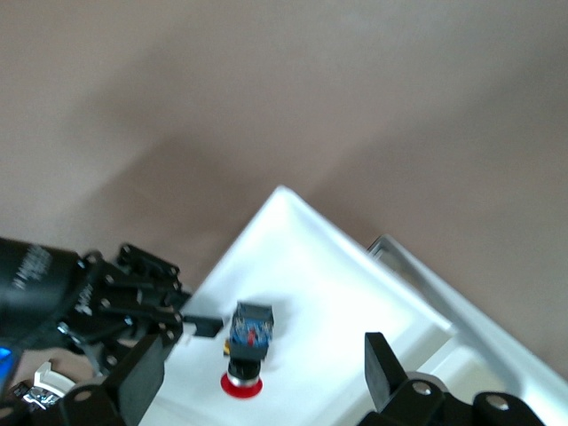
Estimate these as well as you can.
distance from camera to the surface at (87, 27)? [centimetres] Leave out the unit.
39.9
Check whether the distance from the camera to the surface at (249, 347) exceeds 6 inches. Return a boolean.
true
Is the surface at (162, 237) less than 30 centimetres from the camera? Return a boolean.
false
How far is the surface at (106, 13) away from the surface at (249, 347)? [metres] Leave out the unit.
0.405
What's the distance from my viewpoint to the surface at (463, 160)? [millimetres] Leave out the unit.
442
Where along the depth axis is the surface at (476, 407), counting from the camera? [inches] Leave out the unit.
3.8
